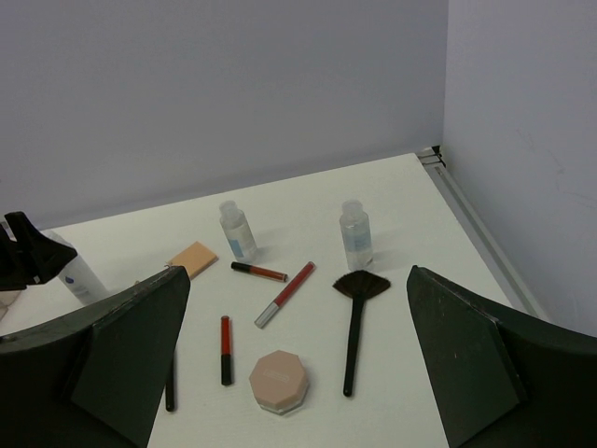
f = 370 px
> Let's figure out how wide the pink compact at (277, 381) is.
6.5cm
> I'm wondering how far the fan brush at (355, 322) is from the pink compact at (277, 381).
12.6cm
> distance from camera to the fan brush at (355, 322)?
47.6cm
